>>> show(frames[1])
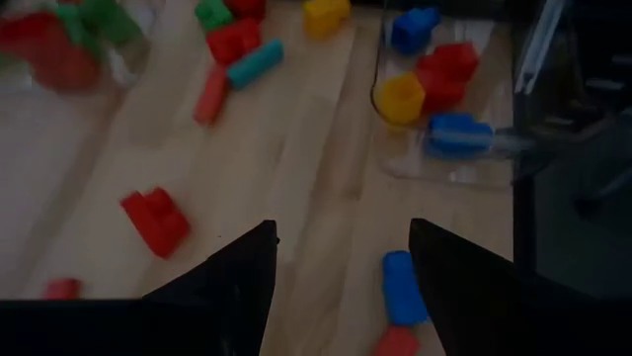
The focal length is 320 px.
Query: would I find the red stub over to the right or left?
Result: Left.
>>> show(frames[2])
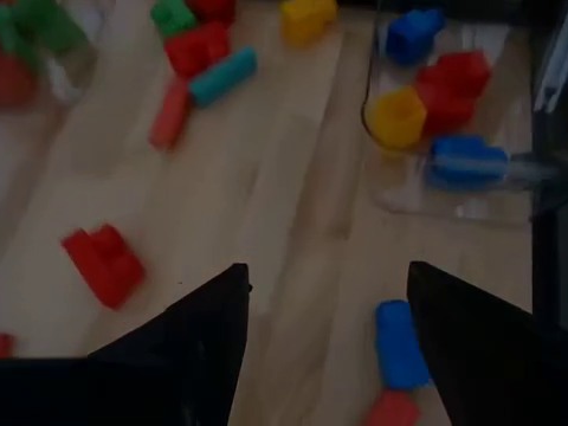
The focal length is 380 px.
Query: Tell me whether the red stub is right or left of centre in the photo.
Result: Left.
